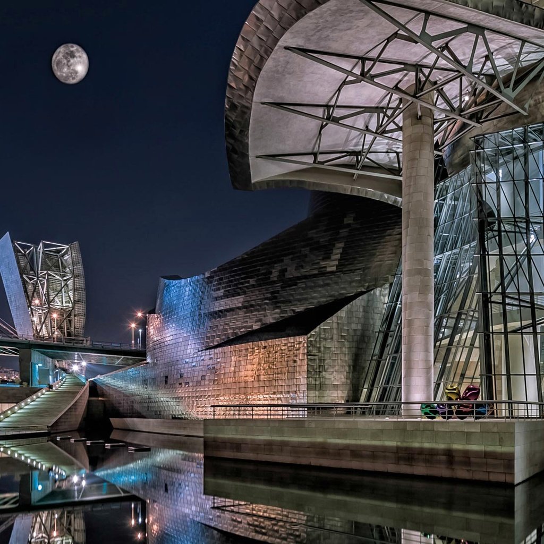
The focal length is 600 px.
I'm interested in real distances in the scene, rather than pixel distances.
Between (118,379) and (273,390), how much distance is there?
22.1m

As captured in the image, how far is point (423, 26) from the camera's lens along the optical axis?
1505cm

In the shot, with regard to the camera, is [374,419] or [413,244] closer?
[374,419]

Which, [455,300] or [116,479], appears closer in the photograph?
[116,479]

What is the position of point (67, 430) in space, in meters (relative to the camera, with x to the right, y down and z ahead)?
(-15.35, 11.92, 44.81)

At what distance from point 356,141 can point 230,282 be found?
36.7ft

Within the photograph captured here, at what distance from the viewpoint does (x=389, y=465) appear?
14391 mm

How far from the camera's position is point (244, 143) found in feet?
71.1

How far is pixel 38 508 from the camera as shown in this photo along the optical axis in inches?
423

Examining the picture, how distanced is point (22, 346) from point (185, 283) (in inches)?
1100

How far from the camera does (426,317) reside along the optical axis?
1795cm

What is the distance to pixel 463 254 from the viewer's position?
22875 mm

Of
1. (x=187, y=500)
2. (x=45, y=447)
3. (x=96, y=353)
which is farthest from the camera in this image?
(x=96, y=353)

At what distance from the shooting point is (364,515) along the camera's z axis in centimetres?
974

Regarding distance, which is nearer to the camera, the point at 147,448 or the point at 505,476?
the point at 505,476

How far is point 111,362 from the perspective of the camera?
68.6m

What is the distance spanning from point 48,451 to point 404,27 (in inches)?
802

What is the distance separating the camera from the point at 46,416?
41750mm

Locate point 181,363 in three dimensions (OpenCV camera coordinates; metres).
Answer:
(-5.22, 5.29, 34.59)

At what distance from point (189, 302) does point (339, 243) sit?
1068 cm

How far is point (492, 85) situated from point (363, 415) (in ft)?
43.4

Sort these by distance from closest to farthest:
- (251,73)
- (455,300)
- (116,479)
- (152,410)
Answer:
(116,479) < (251,73) < (455,300) < (152,410)

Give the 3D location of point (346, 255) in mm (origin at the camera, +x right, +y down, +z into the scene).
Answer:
(3521, -764, 28125)
